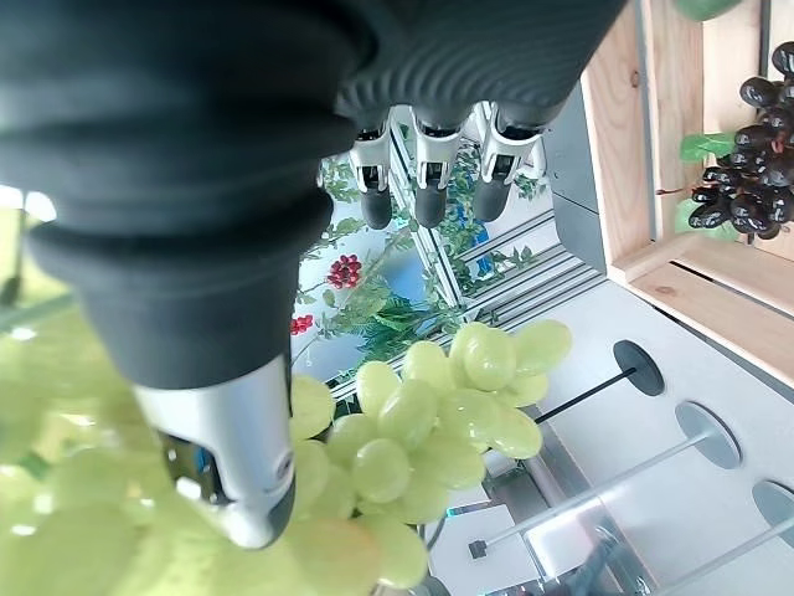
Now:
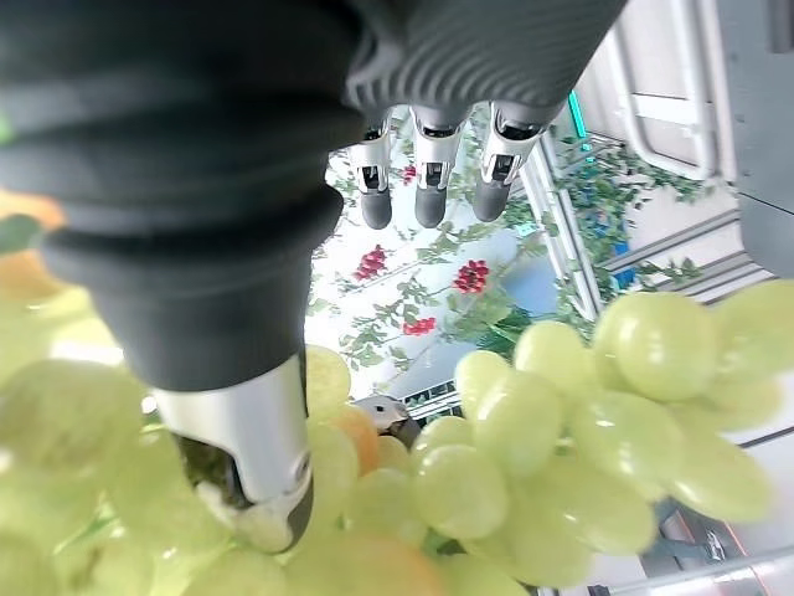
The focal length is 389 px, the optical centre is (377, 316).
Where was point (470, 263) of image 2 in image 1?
[342, 258]
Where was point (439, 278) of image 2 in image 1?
[313, 275]
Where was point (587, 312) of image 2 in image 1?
[449, 299]
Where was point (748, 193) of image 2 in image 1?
[560, 193]
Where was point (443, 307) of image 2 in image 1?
[320, 303]
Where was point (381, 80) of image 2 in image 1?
on the gripper
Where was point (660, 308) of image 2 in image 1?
moved
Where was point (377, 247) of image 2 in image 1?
hidden
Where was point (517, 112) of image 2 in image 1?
on the gripper
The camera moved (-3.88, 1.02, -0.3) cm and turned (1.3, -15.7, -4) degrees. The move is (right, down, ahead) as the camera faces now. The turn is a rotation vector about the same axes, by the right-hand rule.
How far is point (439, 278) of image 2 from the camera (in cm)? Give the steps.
Same point in image 1: (313, 275)
Lens distortion: small
Corrected for the turn = (313, 275) rotated by (-1.3, 15.7, 4) degrees = (423, 284)
Parallax in x = 423 - 439 = -16 px
Pixels from centre = 423 - 377 = 46 px
Depth = (focal length * move right - pixels from centre * move ahead) / parallax = (389 * (-3.88) - 46 * (-0.3)) / (-16) = (-1509.32 - (-13.8)) / (-16) = -1495.52 / (-16) = 93.5 cm
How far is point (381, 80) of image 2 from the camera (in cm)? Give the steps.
Same point in image 1: it moves with the camera, so can't triangulate
Depth by eye ~ 7.2 cm
